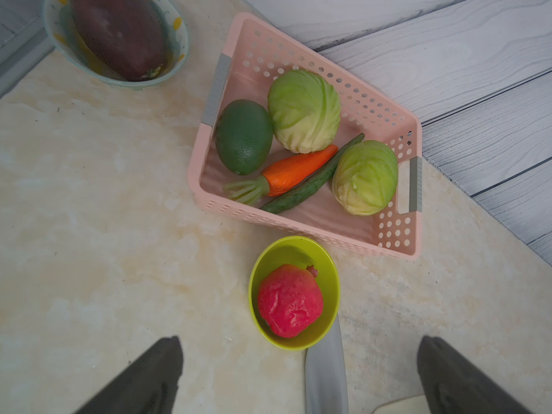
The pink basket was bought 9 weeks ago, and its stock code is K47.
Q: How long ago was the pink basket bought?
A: 9 weeks ago
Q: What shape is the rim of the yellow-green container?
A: The rim of the yellow-green container is round.
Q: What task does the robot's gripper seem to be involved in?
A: It seems to be sorting or moving fruit and vegetables between containers.
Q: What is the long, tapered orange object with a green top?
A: The long, tapered orange object is a carrot.
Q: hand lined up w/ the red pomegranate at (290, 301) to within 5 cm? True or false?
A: False
